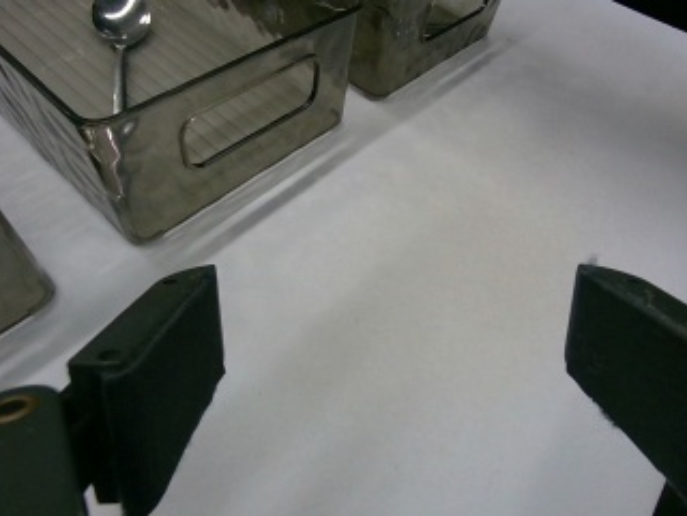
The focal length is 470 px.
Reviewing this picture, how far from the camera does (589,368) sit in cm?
9.0

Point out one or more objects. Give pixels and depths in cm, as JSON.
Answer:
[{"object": "spoon", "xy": [117, 22], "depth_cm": 30.6}]

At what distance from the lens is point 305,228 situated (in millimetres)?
248

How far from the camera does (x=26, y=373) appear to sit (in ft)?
0.63

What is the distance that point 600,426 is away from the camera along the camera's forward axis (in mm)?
203

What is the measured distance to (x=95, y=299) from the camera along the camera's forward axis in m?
0.21

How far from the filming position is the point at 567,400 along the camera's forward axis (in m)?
0.21

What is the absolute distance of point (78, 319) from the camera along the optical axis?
0.21m

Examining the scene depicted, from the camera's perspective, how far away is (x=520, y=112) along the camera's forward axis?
329 millimetres

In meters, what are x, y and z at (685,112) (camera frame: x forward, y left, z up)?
(0.354, -0.269, 0.114)

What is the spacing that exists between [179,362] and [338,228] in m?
0.18

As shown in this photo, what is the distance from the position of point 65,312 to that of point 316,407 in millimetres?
118

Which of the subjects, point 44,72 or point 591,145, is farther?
point 591,145

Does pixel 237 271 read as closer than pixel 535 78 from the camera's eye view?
Yes

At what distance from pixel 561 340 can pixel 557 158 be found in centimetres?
13.8

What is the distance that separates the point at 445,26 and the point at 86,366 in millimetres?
332

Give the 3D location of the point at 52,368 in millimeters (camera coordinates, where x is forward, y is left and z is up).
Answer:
(193, 119, -45)

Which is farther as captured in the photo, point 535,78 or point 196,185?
point 535,78
